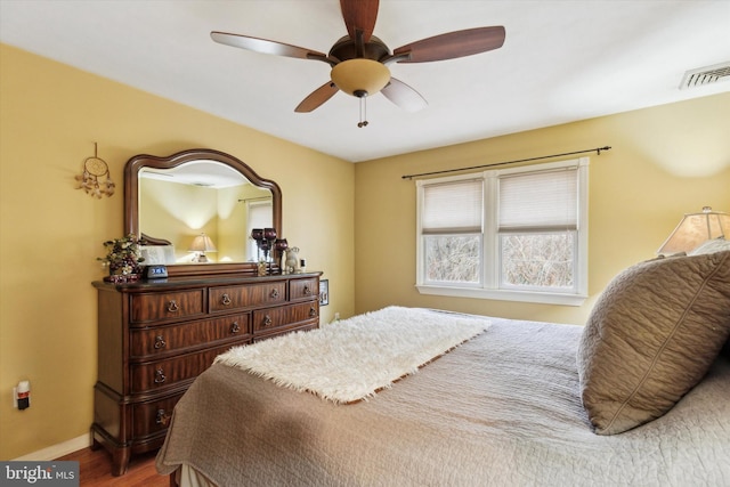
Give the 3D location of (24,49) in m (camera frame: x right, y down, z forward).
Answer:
(-2.09, -1.19, 2.04)

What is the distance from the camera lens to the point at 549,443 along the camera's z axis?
0.81 m

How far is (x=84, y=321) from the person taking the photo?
7.43 ft

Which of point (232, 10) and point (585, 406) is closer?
point (585, 406)

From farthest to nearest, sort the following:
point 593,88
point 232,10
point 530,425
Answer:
1. point 593,88
2. point 232,10
3. point 530,425

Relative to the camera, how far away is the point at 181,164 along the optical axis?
272 centimetres

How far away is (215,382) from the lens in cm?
138

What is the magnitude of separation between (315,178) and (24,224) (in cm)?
260

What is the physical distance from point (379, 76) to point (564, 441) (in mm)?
1513

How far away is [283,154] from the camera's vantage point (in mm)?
3658

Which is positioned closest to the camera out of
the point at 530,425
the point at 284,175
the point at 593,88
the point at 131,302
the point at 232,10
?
the point at 530,425

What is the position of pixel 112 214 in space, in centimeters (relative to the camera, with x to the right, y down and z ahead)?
(-182, -21, 239)

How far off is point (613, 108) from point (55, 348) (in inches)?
181

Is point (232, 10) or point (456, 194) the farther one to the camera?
point (456, 194)

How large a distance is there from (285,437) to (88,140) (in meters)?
2.47

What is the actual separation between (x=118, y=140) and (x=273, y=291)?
1600 mm

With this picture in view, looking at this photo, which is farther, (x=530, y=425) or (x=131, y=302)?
(x=131, y=302)

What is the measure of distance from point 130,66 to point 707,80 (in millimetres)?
4004

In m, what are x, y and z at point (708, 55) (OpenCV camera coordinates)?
(2.14, -1.17, 2.06)

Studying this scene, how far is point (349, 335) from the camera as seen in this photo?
184cm

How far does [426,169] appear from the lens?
405cm

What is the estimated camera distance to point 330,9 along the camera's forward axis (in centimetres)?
169

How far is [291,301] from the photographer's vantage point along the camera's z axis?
2.99 meters
